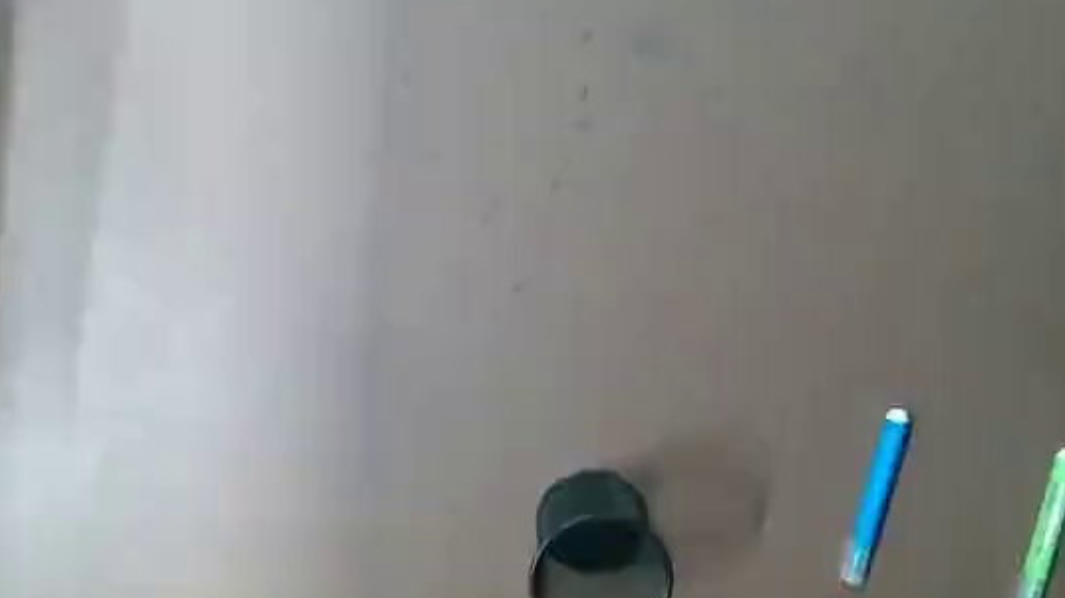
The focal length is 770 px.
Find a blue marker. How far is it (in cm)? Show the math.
Position in the image: (891, 446)
Edges: (849, 586), (902, 408)
Size in pixels = sqrt((902 - 849)^2 + (586 - 408)^2) = 186 px
True size: about 13.9 cm
Depth = focal length * true size / size in pixels = 770 * 13.9 / 186 = 57.5 cm
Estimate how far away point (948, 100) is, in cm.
50.4
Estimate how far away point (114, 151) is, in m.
0.532
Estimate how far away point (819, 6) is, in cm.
49.5
